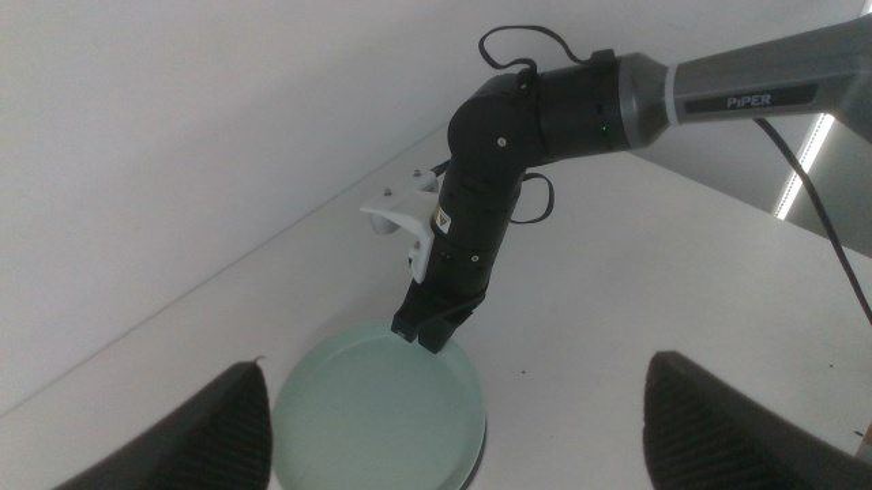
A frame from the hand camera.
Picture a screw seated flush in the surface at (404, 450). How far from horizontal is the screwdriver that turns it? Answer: 89°
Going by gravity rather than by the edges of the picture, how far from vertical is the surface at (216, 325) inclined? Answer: 90°
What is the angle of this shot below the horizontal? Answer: 45°
